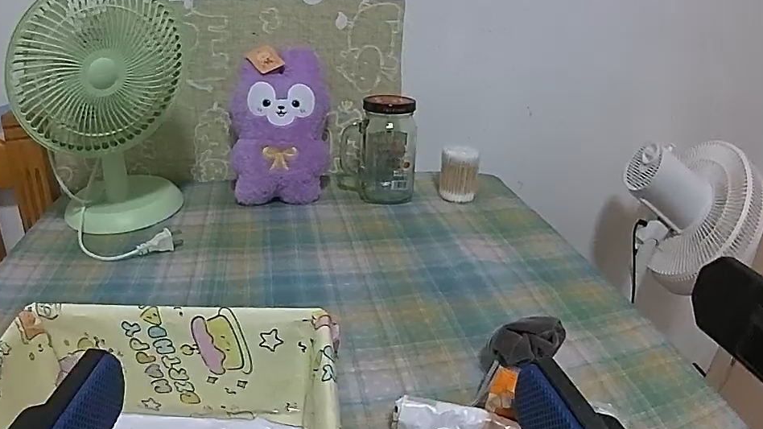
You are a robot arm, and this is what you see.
Which is nearer to the camera, would you say: the green desk fan near (93, 53) or the purple plush near (277, 112)? The green desk fan
How broad is the purple plush near (277, 112) (centimetres)? Roughly is fine. 13 centimeters
Estimate, in the real 3D scene, the distance from the purple plush near (277, 112) to the yellow cartoon-print box near (214, 362). In centimetres, please. Roughly is fine. 42 centimeters
Tell me the distance from the viewpoint to the yellow cartoon-print box near (214, 362). In centimetres, please. Roughly is fine. 30 centimeters
